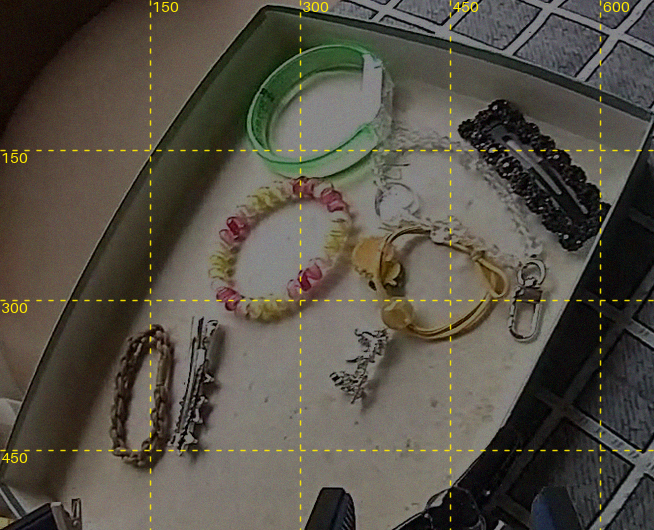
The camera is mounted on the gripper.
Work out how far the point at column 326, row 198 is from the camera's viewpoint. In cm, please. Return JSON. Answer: {"answer_cm": 27.1}
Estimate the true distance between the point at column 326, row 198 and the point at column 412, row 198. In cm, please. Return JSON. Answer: {"answer_cm": 3.9}
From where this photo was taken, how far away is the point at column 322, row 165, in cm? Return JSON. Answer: {"answer_cm": 27.4}
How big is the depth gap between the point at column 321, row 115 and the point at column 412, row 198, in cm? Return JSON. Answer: {"answer_cm": 4.2}
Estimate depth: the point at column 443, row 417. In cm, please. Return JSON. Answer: {"answer_cm": 22.5}
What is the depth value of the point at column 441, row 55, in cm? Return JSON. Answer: {"answer_cm": 26.2}
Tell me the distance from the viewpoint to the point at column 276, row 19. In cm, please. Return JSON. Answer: {"answer_cm": 30.7}
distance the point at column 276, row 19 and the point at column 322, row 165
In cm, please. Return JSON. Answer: {"answer_cm": 9.8}
